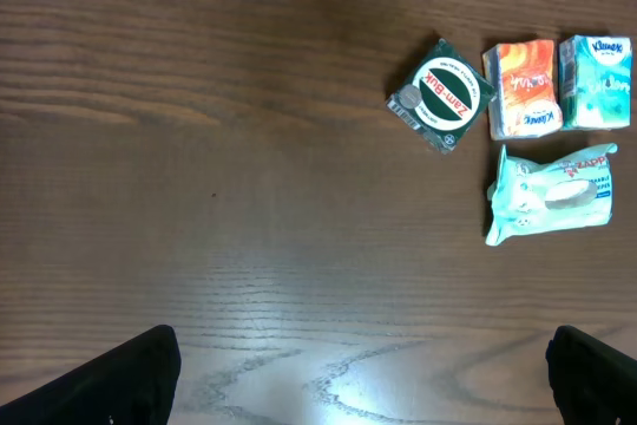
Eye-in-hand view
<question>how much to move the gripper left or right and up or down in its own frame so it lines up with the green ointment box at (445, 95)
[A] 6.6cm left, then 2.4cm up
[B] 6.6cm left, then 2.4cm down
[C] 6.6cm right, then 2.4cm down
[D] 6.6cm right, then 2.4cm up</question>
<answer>D</answer>
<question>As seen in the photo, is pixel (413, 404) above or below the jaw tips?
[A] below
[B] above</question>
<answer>A</answer>
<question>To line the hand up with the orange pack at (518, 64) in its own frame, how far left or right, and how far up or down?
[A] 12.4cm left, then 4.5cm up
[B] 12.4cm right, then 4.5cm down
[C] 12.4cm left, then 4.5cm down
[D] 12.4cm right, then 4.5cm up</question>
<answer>D</answer>
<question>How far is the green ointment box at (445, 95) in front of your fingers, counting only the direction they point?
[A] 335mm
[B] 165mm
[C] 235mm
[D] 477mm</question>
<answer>C</answer>
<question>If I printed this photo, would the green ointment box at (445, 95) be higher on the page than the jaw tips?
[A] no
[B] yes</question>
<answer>B</answer>
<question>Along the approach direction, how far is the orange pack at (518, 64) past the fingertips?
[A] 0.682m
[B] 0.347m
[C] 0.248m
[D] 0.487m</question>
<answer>C</answer>
